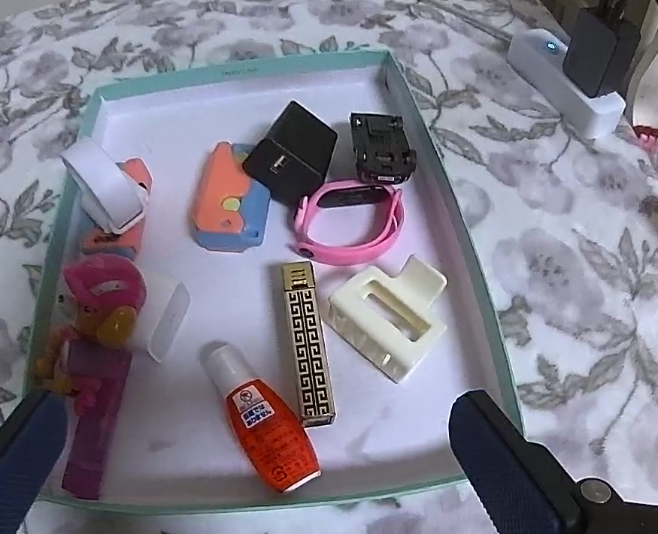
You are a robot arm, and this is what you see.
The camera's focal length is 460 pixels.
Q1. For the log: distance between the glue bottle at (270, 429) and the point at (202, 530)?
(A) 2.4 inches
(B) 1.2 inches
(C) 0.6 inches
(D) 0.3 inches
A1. A

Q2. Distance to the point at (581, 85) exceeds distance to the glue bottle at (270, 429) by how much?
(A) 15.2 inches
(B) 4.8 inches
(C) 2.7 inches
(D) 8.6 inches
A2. B

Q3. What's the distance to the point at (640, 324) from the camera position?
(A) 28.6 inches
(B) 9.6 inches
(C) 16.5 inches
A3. B

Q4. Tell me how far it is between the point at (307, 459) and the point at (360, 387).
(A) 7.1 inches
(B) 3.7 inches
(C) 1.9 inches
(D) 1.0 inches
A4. C

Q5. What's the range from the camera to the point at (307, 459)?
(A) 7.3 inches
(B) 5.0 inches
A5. A

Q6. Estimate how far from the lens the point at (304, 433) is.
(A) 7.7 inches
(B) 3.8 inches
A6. A

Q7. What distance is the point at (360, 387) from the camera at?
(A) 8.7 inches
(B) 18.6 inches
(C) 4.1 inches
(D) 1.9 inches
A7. A

